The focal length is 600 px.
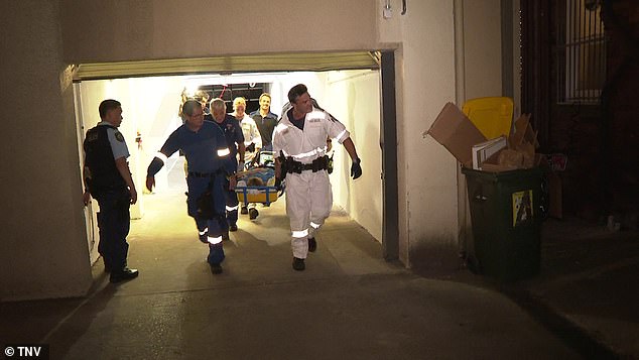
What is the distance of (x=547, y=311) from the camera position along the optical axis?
4898 millimetres

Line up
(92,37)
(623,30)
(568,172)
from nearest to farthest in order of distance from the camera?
(92,37) < (623,30) < (568,172)

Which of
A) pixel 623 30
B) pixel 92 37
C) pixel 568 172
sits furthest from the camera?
pixel 568 172

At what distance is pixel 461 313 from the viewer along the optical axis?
16.2ft

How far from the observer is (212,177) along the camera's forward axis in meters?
6.32

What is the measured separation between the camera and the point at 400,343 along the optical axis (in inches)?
174

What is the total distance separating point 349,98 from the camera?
8500 millimetres

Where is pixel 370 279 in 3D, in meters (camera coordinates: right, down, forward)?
(0.50, 0.99, 5.90)

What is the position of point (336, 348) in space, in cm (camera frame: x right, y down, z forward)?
(12, 123, 436)

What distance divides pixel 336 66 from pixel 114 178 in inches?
103

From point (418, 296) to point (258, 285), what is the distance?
158cm

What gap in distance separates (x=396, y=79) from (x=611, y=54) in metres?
3.14

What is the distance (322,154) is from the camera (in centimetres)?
639

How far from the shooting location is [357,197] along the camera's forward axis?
27.8 ft

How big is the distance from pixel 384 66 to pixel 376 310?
2.45 meters

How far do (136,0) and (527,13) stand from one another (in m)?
5.79

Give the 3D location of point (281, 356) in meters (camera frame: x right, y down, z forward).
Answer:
(-0.27, 1.26, 4.25)

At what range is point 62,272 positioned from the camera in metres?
5.68

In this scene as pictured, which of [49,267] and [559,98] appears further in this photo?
[559,98]

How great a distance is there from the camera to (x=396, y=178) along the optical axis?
20.4ft

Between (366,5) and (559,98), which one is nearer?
(366,5)

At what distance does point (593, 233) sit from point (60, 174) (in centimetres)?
606

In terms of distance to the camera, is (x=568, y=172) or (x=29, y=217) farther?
(x=568, y=172)
